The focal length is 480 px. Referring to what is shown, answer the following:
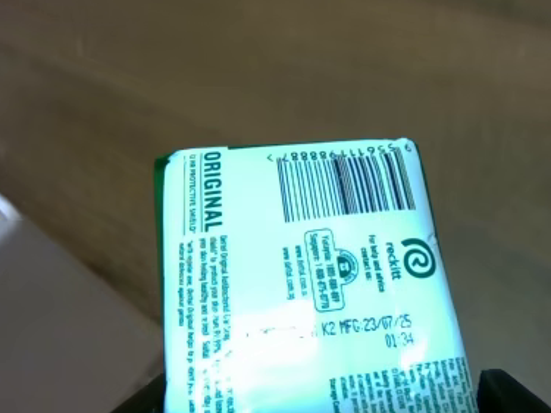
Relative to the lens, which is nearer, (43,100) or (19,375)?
(19,375)

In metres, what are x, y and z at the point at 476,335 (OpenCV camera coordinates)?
(0.083, 0.053, 0.187)

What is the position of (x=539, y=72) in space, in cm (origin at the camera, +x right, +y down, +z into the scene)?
(15.2, -7.7, 26.0)

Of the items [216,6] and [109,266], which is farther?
[216,6]

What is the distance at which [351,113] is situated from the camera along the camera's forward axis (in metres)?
0.266

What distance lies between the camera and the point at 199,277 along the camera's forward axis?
0.269 ft

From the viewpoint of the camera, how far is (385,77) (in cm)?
27.8

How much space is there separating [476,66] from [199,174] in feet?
0.774

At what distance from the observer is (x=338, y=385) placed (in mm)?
73

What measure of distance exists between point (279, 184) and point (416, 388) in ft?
0.139

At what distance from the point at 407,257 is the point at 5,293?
0.346 ft

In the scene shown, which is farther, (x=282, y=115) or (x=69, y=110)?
(x=69, y=110)

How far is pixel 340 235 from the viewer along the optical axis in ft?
0.273

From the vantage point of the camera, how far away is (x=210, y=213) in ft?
0.285

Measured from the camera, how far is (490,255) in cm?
20.5

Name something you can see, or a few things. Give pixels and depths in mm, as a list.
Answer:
- packet (315, 315): 78 mm

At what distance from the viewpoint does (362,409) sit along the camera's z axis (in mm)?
71

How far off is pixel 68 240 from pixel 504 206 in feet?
0.707
